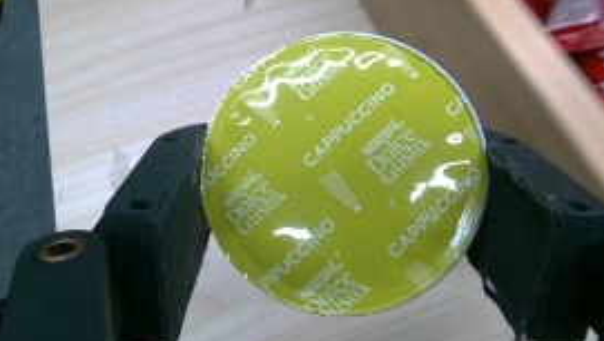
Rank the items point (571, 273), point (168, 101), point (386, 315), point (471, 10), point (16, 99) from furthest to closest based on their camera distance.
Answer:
point (16, 99) > point (168, 101) > point (386, 315) > point (471, 10) > point (571, 273)

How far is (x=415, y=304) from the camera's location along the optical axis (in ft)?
0.574

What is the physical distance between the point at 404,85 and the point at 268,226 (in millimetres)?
35

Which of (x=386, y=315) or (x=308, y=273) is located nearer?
(x=308, y=273)

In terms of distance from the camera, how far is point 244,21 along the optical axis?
0.787 feet

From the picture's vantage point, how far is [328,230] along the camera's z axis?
86 millimetres

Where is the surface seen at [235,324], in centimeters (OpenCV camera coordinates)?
(-2.4, 5.5, 17.7)

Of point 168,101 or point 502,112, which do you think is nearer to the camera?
point 502,112

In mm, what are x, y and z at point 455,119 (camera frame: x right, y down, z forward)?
(27, -9, 86)

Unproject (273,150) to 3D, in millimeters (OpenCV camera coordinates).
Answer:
(-5, -4, 88)

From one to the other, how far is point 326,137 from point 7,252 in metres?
0.934

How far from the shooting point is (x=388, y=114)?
3.41 inches

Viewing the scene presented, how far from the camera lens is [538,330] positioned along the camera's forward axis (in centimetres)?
7.7

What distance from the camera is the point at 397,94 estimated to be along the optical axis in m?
0.087

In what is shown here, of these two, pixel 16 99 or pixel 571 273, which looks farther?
pixel 16 99

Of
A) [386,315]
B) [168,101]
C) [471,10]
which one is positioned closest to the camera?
[471,10]

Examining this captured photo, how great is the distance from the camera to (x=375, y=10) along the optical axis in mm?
219

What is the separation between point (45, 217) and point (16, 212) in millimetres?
60

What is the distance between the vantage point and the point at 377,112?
3.42 inches

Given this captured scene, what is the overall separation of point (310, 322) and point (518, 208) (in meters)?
0.112

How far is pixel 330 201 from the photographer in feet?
0.282

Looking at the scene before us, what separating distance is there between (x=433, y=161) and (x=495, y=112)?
2.92 inches

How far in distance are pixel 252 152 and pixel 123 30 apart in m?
0.190
